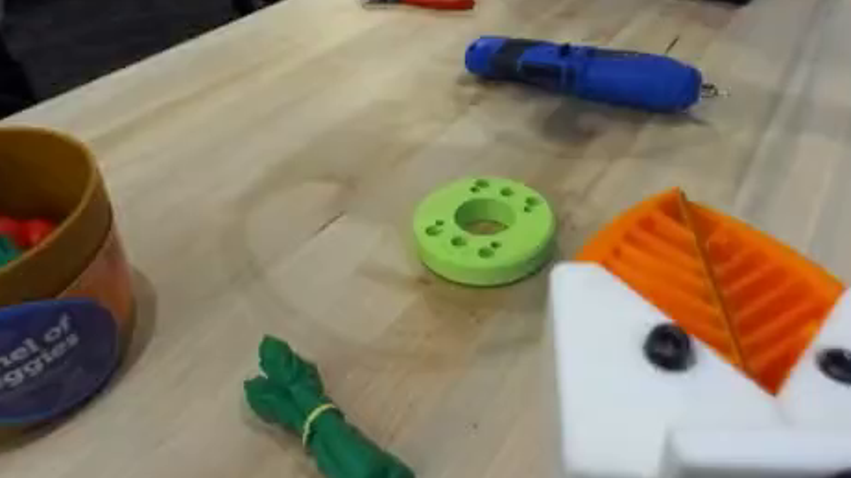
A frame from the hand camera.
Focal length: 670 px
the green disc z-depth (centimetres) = 44.3
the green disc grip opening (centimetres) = 8.6
